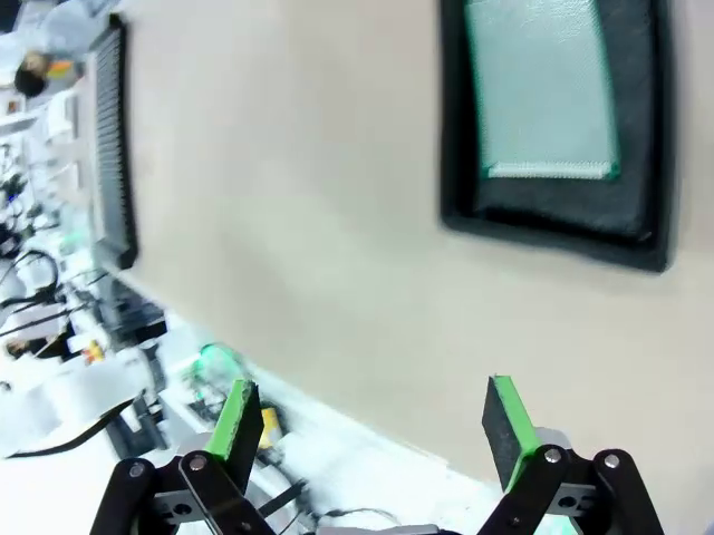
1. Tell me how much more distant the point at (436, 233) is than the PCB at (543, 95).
84 mm
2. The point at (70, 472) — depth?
2545 mm
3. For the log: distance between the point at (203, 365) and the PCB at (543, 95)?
905 mm
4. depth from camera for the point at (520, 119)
206 mm
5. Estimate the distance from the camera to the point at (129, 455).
2503 mm
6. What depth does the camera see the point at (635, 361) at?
202 mm
